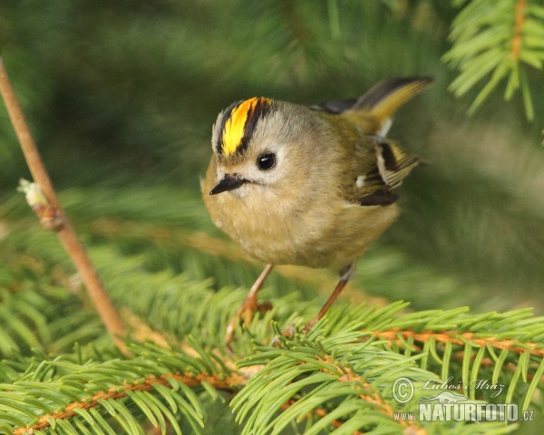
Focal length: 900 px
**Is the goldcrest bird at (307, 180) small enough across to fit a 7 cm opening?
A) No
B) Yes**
B

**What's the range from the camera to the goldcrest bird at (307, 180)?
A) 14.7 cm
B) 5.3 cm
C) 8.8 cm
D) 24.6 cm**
D

